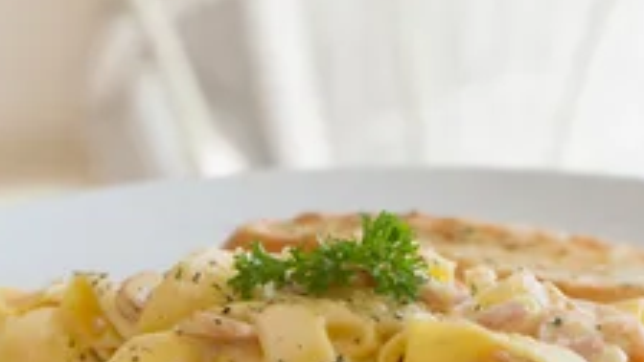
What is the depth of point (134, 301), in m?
0.831
